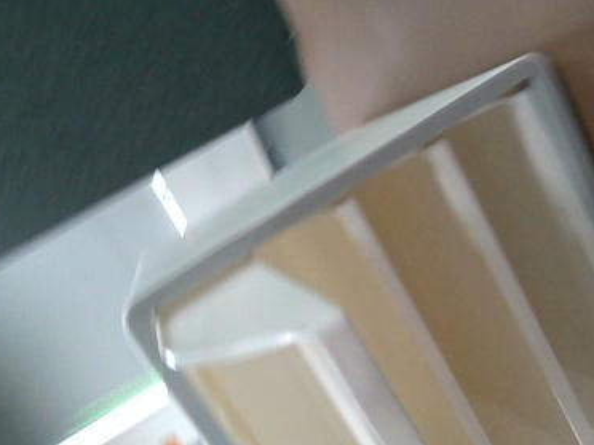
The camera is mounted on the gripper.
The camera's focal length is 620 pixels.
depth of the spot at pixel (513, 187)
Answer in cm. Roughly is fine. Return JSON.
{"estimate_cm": 43}
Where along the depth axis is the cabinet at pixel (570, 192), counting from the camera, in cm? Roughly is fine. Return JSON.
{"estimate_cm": 39}
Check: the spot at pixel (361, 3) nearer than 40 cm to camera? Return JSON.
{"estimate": false}
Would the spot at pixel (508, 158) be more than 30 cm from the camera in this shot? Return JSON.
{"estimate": true}
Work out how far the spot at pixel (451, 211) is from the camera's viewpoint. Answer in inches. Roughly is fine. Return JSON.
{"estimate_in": 15}
